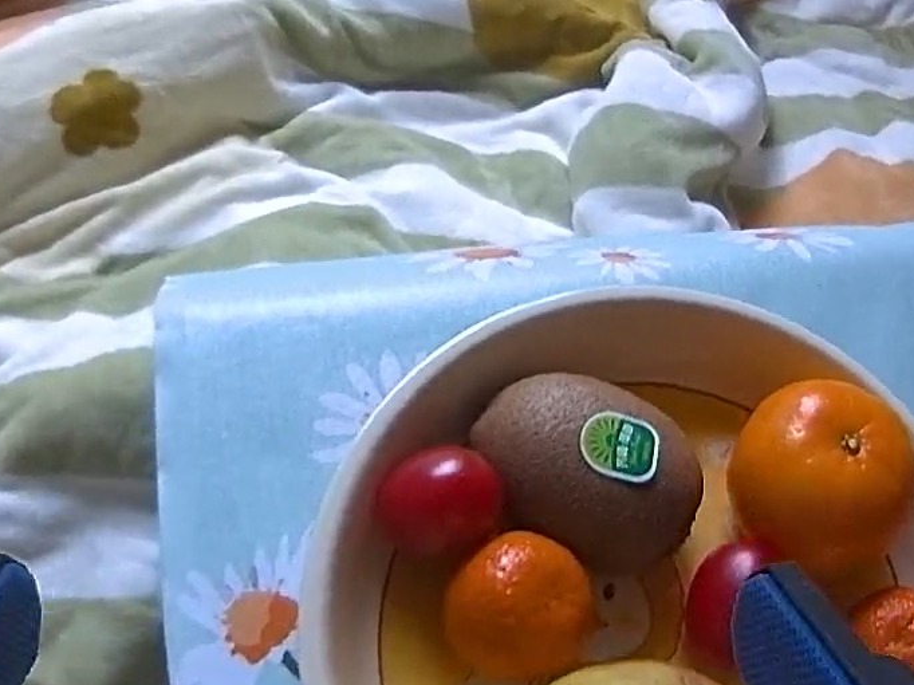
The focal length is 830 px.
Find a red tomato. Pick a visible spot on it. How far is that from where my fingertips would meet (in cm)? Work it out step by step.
Where the fingertips would meet: pixel (387, 543), depth: about 13.1 cm
Red tomato: pixel (437, 500), depth: about 19.8 cm
Ahead = object depth - fingertip depth = 19.8 - 13.1 = 6.7 cm
Right of the fingertips: about 1.2 cm
Down from the fingertips: about 0.7 cm
Straight-line distance = sqrt(ahead^2 + right^2 + down^2) = sqrt(6.7^2 + 1.2^2 + 0.7^2) = 6.8 cm
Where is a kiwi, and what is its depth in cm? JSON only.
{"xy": [584, 453], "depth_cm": 20.1}
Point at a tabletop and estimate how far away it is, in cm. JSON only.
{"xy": [263, 366], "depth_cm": 26.0}
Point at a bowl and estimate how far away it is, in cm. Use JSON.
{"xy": [665, 319], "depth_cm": 24.1}
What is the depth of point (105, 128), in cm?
54.7
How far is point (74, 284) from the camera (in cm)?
50.7
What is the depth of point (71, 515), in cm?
38.9
